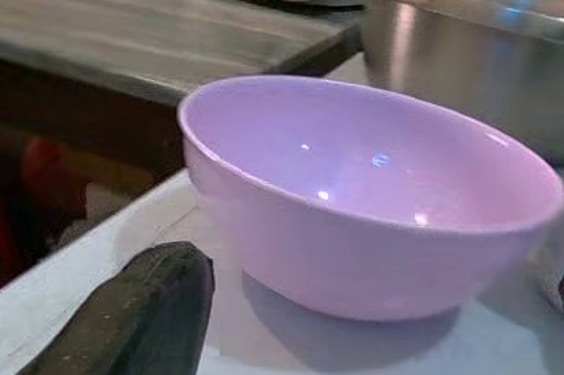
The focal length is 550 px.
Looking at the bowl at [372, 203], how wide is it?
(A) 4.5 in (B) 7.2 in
A
